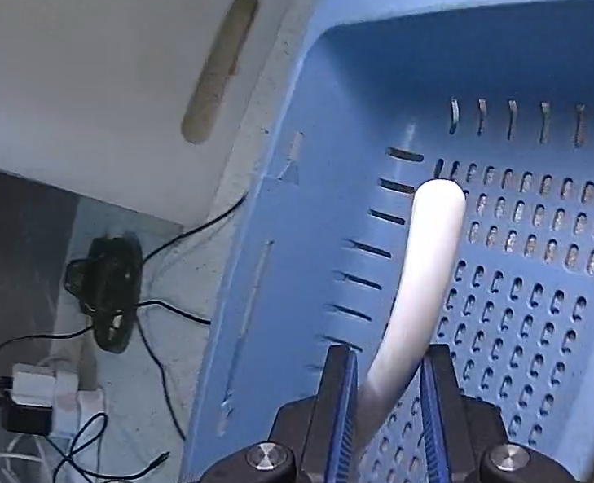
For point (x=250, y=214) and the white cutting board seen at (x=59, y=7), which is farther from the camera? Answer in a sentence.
Of point (x=250, y=214) and the white cutting board seen at (x=59, y=7), the more remote from the camera is the white cutting board seen at (x=59, y=7).

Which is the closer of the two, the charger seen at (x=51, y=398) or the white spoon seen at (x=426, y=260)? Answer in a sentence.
In the depth comparison of the charger seen at (x=51, y=398) and the white spoon seen at (x=426, y=260), the closer one is the white spoon.

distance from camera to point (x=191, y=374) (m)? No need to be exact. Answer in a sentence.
From where the picture was taken, point (x=191, y=374) is about 0.41 m away.

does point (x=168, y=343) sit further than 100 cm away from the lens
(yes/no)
no

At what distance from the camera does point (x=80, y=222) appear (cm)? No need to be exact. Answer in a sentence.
The camera sees point (x=80, y=222) at a depth of 63 cm.

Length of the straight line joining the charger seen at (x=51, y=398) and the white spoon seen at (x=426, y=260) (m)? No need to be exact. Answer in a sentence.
The distance from the charger seen at (x=51, y=398) to the white spoon seen at (x=426, y=260) is 0.58 m.

